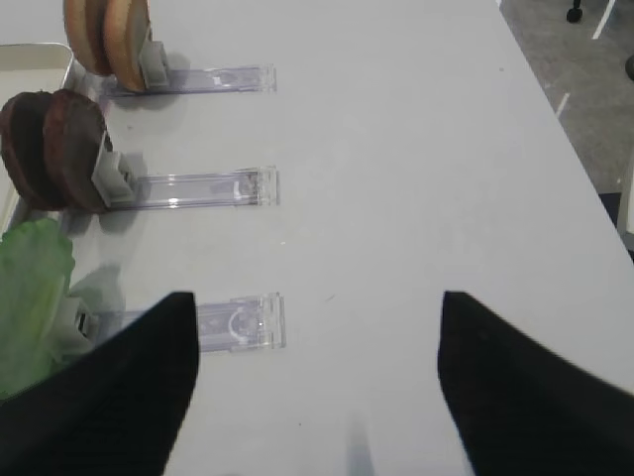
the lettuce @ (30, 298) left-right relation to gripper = Left
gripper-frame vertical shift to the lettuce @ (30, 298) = 8 cm down
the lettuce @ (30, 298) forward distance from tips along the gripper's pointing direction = 14 cm
